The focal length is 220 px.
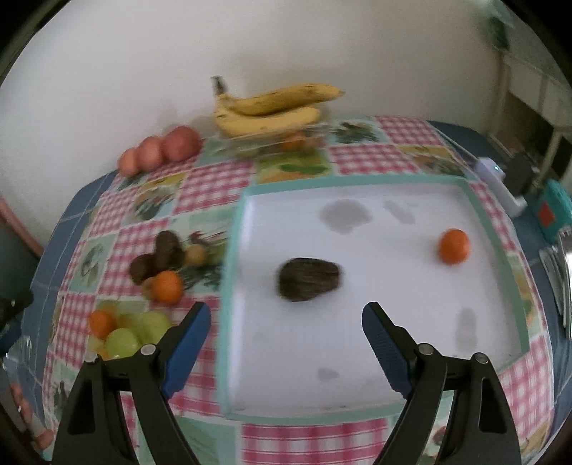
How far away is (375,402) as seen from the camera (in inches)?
5.20

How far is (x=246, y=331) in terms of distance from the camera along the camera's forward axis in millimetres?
183

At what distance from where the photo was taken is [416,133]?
33.5cm

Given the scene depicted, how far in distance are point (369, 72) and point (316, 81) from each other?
11.2 centimetres

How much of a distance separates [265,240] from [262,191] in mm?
58

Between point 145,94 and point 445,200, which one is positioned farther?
point 145,94

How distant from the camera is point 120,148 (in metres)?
0.43

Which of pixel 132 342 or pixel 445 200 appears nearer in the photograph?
pixel 132 342

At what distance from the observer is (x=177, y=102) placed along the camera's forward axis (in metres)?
0.37

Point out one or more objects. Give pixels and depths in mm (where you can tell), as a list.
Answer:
- power strip (500, 182)
- orange (454, 246): 165 mm
- dark avocado (309, 279): 171 mm

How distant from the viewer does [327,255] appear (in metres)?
0.21

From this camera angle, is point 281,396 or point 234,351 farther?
point 234,351

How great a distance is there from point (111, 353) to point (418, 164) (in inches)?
18.31

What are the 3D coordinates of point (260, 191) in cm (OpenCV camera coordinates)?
(-2.8, -6.2, 24.6)

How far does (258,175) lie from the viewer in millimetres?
303

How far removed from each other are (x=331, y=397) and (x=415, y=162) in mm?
324

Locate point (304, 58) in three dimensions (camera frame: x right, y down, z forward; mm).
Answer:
(37, -357, 305)

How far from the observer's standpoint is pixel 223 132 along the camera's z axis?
290 mm
